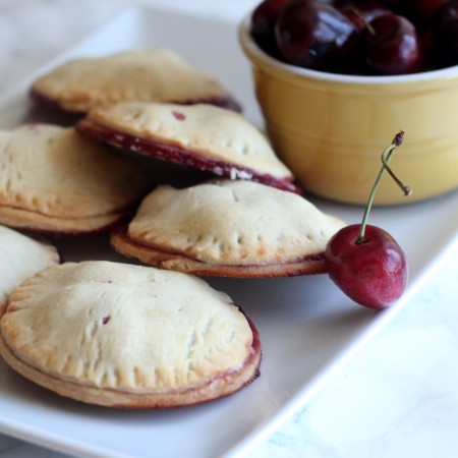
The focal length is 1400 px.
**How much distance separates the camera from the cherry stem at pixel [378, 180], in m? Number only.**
0.429

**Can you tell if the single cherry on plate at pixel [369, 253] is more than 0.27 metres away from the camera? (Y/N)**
Y

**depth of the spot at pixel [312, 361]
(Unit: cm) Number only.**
41.8

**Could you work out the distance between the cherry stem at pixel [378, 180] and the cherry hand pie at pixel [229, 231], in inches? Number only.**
1.9

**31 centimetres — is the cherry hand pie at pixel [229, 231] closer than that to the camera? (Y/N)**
N

